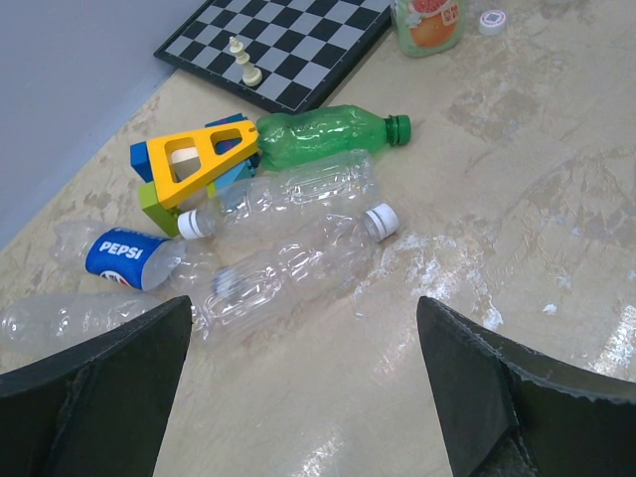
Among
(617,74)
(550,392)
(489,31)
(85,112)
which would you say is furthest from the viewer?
(85,112)

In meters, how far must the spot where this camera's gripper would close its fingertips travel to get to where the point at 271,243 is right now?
0.26

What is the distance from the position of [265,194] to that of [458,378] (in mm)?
293

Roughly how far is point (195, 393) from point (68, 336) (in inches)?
5.32

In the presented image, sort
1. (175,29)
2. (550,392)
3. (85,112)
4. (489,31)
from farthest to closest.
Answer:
1. (175,29)
2. (85,112)
3. (489,31)
4. (550,392)

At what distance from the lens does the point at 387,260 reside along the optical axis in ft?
1.23

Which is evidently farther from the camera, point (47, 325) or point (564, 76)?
point (564, 76)

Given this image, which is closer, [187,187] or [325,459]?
[325,459]

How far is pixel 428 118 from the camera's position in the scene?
43.0cm

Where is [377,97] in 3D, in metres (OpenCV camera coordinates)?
(0.063, -0.172, 0.462)

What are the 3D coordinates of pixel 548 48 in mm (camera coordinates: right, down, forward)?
(249, -215, 426)

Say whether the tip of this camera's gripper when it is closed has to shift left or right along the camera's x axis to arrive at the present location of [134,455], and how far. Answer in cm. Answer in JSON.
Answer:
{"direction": "left", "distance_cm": 4.3}

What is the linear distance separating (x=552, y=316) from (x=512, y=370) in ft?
0.93

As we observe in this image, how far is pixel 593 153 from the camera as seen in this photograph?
0.36 m

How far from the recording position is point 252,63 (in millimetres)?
516

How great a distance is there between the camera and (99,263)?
0.40m

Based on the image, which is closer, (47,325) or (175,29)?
(47,325)

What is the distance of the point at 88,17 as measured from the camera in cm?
50.8

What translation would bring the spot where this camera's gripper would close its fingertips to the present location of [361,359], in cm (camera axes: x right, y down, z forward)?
(4.1, 8.0, 19.5)

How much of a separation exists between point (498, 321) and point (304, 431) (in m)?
0.19

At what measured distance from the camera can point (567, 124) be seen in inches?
15.06

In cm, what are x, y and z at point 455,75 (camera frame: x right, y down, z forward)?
(15.2, -19.3, 44.5)

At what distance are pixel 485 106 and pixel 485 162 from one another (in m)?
0.07

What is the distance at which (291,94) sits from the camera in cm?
47.2

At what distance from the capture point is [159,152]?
1.421 feet

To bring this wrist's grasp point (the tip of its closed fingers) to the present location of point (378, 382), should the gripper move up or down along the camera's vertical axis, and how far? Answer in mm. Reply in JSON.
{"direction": "down", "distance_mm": 96}

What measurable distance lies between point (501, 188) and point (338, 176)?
0.16 metres
